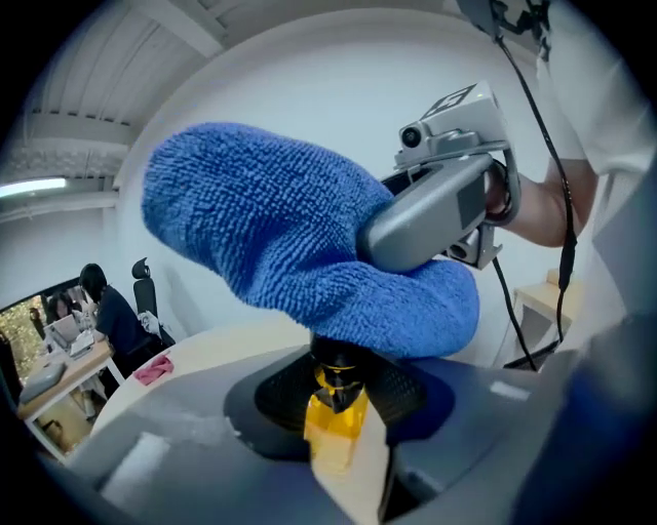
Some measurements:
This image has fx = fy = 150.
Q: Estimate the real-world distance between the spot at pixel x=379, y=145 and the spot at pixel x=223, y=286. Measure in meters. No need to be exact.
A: 1.20 meters.
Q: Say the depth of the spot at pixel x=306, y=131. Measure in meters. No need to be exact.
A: 0.62 meters.
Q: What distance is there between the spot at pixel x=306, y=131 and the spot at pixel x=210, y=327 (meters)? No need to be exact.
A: 1.50 meters.
